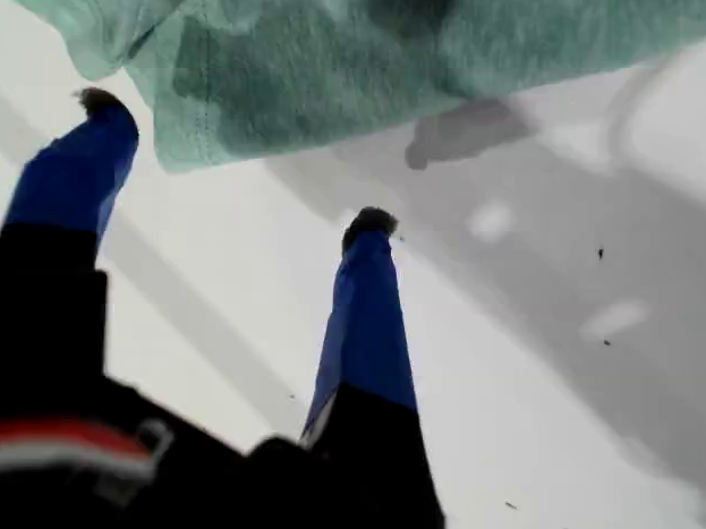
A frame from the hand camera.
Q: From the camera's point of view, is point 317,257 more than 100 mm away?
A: Yes.
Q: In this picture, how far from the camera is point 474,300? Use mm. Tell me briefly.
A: Its depth is about 176 mm.
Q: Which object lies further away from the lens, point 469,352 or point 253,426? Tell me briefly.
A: Point 253,426, I'd say.
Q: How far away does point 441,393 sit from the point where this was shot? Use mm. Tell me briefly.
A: Roughly 206 mm.
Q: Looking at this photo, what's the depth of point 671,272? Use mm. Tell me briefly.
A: That's 145 mm.
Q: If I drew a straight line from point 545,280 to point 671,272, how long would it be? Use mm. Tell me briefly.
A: Roughly 31 mm.
